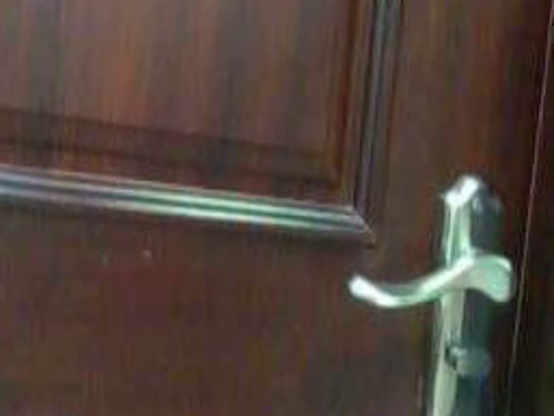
The point at (520, 11) is at a depth of 52.3 cm.
The range from the camera to the wooden door located at (54, 7) is 44.3 cm.
From the lens, the point at (404, 289) is about 47.0 cm away.
The z-distance from the camera to the point at (315, 63) is 49.0 cm.
The point at (18, 264) has a depth from the camera of 44.7 cm.
From the look of it, the point at (102, 378) is 46.7 cm from the camera.
